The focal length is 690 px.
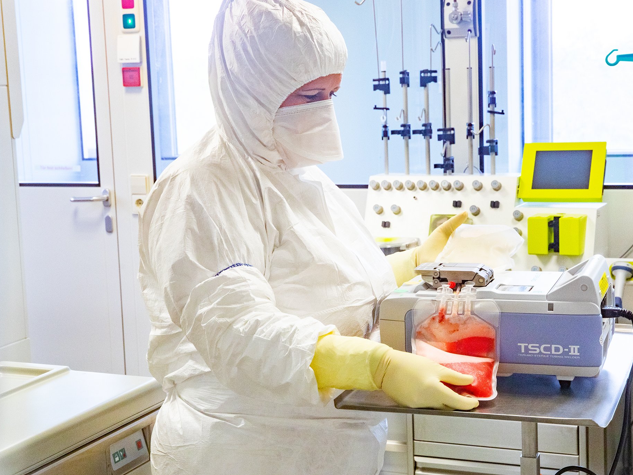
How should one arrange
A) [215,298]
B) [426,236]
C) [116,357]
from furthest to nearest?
[116,357], [426,236], [215,298]

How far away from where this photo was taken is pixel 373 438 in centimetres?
127

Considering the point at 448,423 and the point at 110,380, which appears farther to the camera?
the point at 448,423

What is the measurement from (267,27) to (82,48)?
250 cm

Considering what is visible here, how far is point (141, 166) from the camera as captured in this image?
3.35m

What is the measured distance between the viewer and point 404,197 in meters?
2.50

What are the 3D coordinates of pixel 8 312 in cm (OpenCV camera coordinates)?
(-11, 3, 26)

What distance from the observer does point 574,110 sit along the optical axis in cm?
268

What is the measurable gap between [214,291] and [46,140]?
2.81 meters

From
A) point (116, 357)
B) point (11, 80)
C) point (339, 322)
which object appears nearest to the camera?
point (11, 80)

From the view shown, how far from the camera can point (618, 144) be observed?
2.60 meters

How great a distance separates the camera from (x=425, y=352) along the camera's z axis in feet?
3.55

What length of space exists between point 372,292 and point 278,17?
0.53 metres

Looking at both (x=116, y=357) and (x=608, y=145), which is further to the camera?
(x=116, y=357)

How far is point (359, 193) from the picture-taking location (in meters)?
3.01

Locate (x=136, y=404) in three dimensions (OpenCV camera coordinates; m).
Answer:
(-0.33, 0.31, 1.29)

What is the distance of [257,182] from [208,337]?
1.07ft

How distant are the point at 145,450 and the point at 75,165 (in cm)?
245

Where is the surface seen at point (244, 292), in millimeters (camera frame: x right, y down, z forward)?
(-105, 80, 1006)

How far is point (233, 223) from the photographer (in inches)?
43.5

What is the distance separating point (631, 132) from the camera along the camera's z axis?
2.59m

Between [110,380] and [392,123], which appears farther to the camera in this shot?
[392,123]

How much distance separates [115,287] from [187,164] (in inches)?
96.9
